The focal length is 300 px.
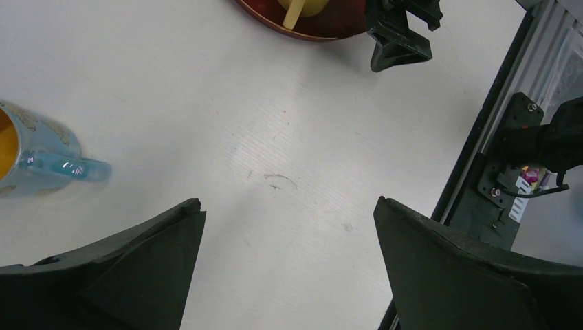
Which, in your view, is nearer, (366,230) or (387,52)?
(387,52)

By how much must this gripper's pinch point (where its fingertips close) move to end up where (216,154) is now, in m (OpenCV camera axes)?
(-0.097, -0.035, 0.220)

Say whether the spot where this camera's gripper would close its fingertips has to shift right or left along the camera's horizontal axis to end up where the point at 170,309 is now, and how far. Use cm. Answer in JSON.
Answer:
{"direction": "left", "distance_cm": 4.4}

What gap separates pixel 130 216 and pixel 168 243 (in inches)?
10.88

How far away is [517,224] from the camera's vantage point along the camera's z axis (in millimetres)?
495

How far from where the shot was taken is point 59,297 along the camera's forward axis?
0.06 m

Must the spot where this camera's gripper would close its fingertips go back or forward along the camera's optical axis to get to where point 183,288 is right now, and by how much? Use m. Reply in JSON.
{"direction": "back", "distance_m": 0.028}

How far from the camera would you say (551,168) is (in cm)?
42.5

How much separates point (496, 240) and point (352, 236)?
0.850 ft

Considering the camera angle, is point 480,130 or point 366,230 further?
point 480,130

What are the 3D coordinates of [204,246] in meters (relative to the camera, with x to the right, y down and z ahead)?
(-0.111, 0.096, 0.360)

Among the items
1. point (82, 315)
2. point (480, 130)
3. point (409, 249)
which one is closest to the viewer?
point (82, 315)

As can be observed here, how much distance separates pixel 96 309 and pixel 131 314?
1.7cm

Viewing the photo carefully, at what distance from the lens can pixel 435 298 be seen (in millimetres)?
89

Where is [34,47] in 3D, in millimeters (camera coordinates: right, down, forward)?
(-284, -130, 321)

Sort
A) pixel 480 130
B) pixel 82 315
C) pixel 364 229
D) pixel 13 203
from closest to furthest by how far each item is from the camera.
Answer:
pixel 82 315, pixel 13 203, pixel 364 229, pixel 480 130

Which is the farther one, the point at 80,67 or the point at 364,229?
the point at 364,229

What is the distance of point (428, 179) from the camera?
45.3 cm

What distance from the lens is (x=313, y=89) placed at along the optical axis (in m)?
0.41

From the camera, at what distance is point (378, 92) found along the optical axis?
43.6cm

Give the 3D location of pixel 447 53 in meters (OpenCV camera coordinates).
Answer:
(0.242, -0.182, 0.474)

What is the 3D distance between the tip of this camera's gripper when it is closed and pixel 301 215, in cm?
25.1

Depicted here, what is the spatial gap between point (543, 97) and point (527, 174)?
5.78 inches

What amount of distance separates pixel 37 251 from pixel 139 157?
5.57 inches

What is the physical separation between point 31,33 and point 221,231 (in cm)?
30.1

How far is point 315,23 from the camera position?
0.41 metres

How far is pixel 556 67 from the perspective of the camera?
1.756 feet
